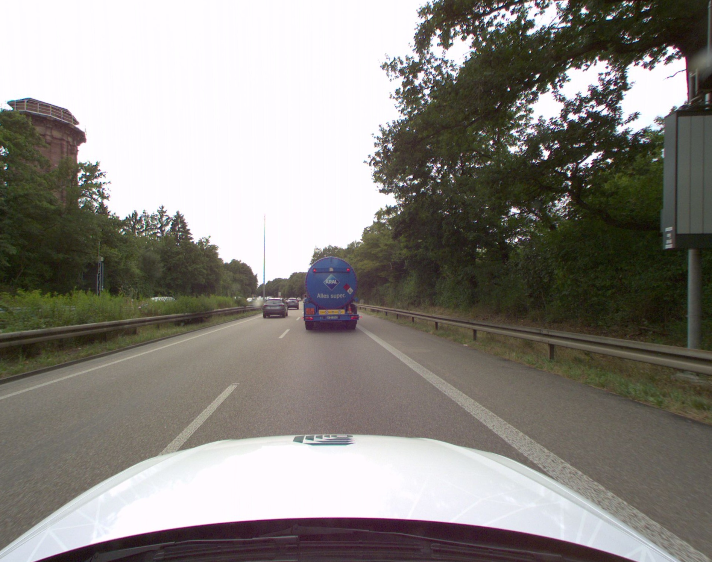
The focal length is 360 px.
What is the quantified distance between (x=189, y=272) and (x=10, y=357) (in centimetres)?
5884

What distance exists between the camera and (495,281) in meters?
18.9

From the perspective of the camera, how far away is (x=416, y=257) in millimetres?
30905

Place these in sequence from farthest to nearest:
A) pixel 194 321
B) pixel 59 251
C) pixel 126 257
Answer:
pixel 126 257, pixel 59 251, pixel 194 321

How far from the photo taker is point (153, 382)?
6411 millimetres

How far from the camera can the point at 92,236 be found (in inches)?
1286

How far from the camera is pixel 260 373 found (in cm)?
714

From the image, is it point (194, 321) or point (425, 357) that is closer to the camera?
point (425, 357)

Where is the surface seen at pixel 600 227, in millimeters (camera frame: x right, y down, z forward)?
(7352, -1588, 12094)

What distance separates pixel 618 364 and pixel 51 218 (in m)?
38.8

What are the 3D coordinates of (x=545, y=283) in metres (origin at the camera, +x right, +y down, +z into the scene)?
(7.88, 0.13, 16.39)

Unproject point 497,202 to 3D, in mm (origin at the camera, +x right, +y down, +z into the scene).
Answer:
(4835, -2685, 13487)

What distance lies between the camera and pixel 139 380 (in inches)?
256

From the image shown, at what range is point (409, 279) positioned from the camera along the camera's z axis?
3820 cm

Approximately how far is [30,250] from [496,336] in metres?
36.9

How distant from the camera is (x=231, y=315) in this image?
2809 centimetres

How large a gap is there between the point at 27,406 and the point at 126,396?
127cm

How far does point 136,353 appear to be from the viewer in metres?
9.88

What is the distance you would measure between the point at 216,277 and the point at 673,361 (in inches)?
3054

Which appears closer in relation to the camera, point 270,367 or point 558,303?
point 270,367

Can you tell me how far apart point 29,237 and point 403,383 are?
1438 inches

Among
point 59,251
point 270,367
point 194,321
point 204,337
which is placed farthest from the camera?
point 59,251

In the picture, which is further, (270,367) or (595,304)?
(595,304)
